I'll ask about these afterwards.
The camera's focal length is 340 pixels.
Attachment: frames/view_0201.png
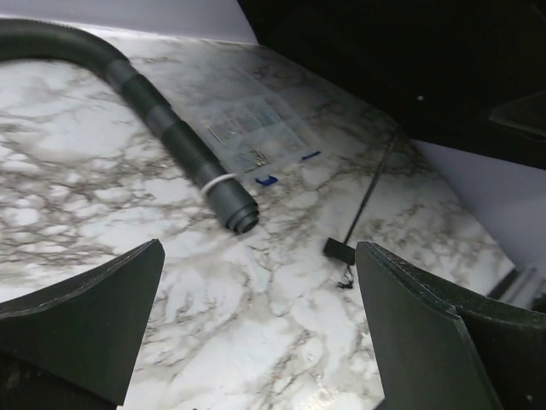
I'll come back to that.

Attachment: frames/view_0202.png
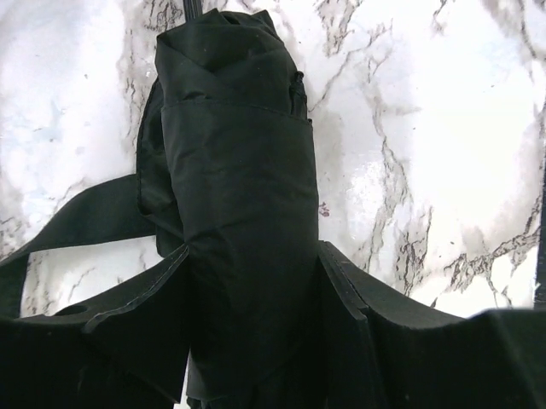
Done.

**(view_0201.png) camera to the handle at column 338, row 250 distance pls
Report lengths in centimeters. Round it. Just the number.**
49

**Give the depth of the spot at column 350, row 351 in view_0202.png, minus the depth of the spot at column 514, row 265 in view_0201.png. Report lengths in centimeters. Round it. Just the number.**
-64

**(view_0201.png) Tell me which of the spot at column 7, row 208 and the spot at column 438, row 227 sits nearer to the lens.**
spot at column 7, row 208

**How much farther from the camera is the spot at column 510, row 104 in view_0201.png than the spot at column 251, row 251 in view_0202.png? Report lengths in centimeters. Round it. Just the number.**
26

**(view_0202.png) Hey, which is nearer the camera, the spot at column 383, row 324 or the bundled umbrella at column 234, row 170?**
spot at column 383, row 324

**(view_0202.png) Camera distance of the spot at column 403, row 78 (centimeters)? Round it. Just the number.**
17

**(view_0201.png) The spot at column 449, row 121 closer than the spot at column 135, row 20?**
no

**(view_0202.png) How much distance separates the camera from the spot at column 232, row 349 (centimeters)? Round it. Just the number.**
11

